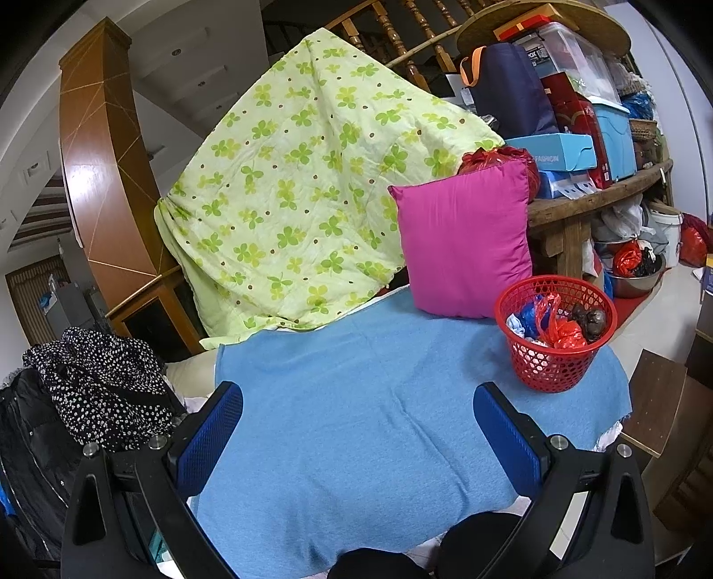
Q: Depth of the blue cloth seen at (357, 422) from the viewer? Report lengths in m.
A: 0.514 meters
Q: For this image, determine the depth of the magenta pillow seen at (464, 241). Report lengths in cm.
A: 57.2 centimeters
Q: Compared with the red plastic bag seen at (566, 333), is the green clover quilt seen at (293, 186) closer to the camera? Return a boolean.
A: False
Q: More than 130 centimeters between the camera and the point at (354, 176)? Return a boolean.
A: False
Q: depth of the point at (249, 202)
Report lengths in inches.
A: 43.3 inches
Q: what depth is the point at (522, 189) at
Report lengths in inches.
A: 17.8 inches
